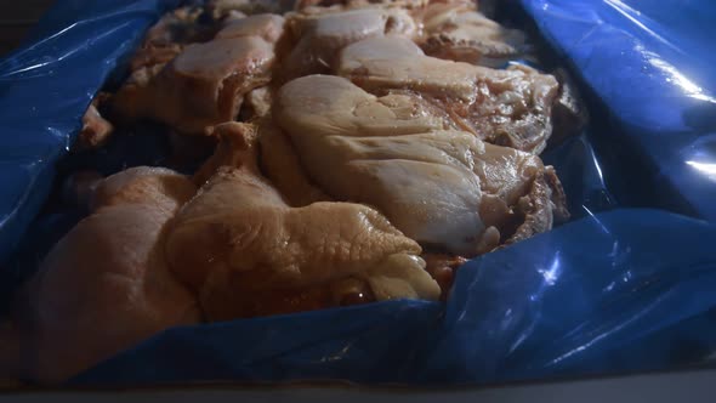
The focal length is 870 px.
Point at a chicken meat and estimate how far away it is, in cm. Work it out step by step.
Pixel: (416, 168)
Opposite edges: (276, 107), (550, 226)
Apparent span = √((550 − 276)² + (226 − 107)²) = 299 px
True span ≈ 18.0 cm
Distance = focal length × true span / apparent span = 870 × 18.0 / 299 = 52.4 cm
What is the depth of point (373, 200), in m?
0.502
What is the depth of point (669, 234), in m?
0.475
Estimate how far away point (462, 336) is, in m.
0.437
